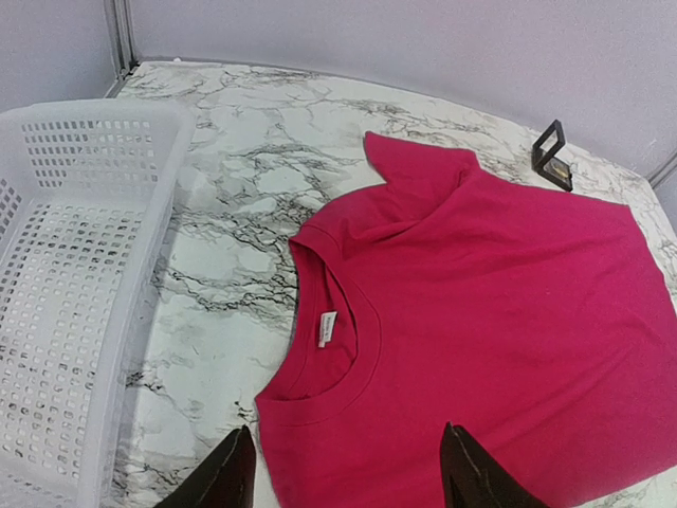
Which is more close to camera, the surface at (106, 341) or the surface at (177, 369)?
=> the surface at (106, 341)
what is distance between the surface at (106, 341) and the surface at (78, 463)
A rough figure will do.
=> 14 cm
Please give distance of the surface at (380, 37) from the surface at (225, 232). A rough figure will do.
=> 39 cm
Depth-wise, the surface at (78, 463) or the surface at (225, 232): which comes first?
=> the surface at (78, 463)
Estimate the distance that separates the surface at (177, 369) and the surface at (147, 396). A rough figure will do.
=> 3 cm
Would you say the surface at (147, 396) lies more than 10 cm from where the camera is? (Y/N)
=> Y
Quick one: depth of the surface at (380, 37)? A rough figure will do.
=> 48 cm
